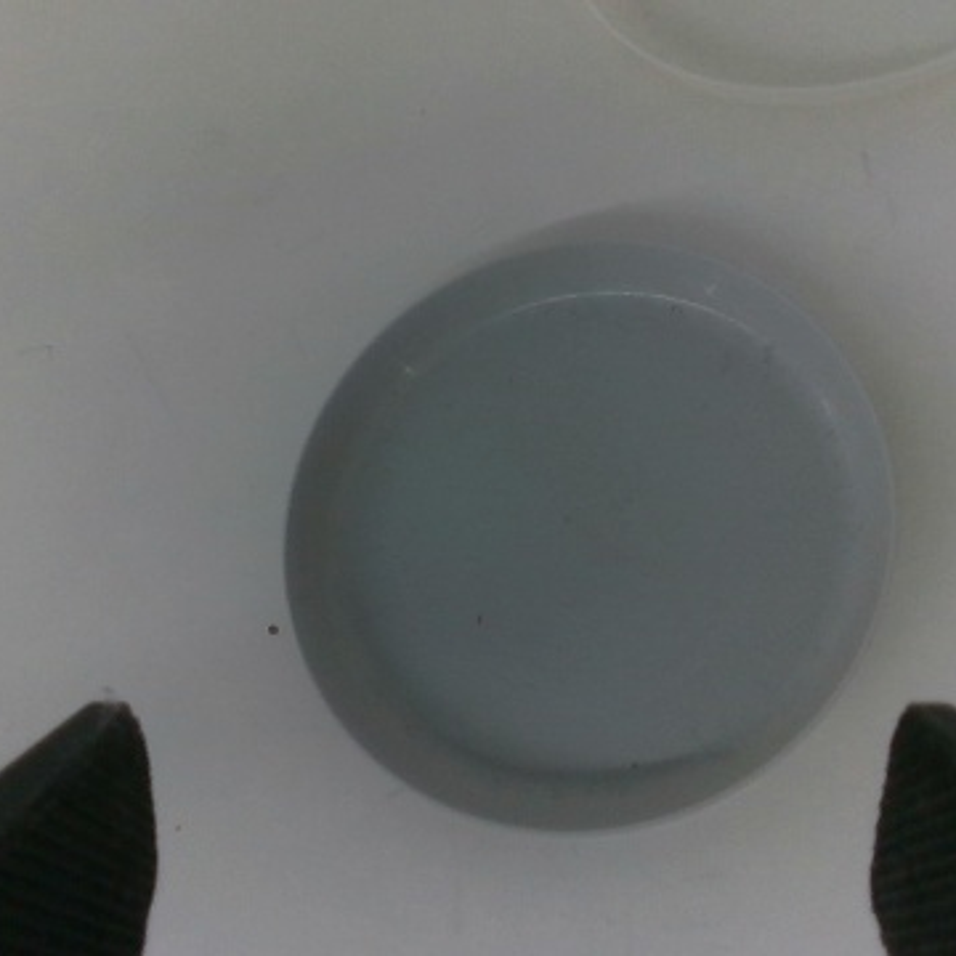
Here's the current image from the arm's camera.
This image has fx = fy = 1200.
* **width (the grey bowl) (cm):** 18.6
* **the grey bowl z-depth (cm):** 37.7
